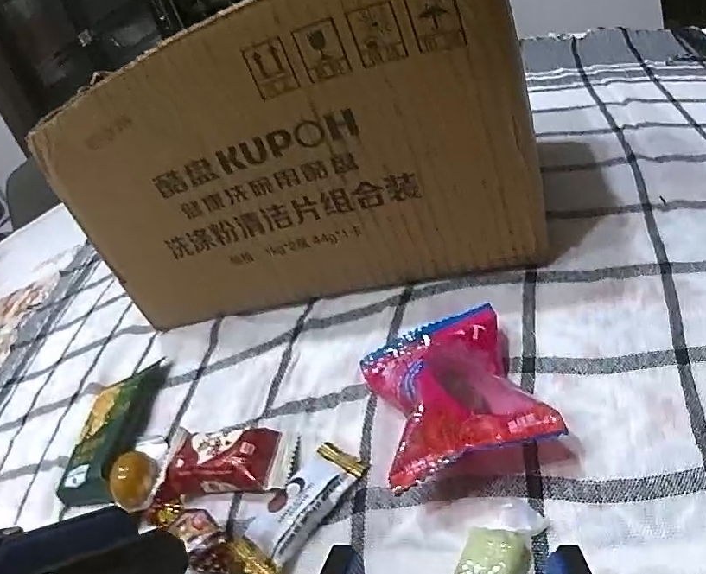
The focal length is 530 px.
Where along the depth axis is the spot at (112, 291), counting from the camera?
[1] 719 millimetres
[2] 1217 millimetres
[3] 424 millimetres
3
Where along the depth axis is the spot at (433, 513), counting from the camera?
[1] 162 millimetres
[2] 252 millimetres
1
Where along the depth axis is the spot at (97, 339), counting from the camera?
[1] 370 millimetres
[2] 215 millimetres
1
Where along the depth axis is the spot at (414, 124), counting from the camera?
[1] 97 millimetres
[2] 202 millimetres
2
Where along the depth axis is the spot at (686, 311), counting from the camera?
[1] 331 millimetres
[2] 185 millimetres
2
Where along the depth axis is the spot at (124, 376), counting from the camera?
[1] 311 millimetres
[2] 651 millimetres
1
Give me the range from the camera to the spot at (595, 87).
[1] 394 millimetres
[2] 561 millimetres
1
